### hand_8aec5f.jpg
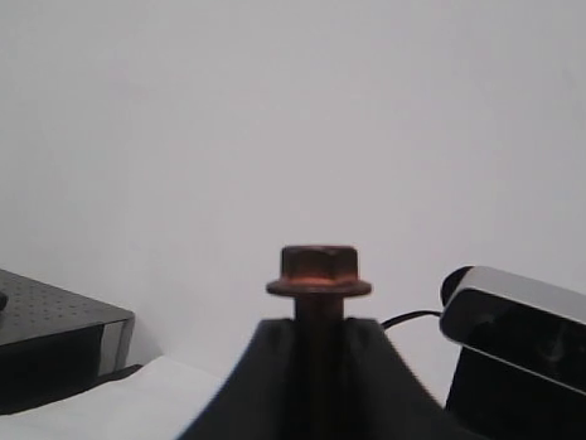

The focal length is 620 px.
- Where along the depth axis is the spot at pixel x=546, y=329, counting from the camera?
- 0.180 metres
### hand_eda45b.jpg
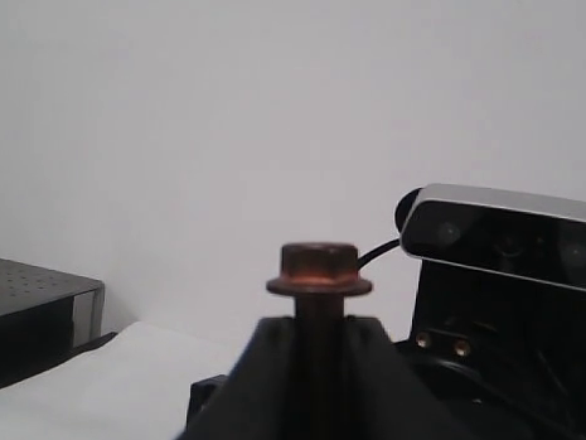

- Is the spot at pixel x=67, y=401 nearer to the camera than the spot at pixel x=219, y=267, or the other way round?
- The spot at pixel x=67, y=401
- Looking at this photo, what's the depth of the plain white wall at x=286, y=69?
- 0.738 metres
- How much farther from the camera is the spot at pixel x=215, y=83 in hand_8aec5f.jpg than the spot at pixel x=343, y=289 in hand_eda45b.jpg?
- 0.703 metres
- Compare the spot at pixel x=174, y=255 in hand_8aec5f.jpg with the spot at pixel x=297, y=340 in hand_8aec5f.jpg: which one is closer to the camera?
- The spot at pixel x=297, y=340 in hand_8aec5f.jpg
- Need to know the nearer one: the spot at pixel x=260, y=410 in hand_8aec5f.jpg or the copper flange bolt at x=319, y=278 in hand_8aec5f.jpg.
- The spot at pixel x=260, y=410 in hand_8aec5f.jpg
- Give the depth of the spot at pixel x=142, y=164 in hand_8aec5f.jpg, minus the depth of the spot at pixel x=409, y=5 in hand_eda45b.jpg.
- 0.162 metres
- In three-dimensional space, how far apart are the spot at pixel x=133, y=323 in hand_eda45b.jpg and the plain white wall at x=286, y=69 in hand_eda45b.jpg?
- 0.389 metres
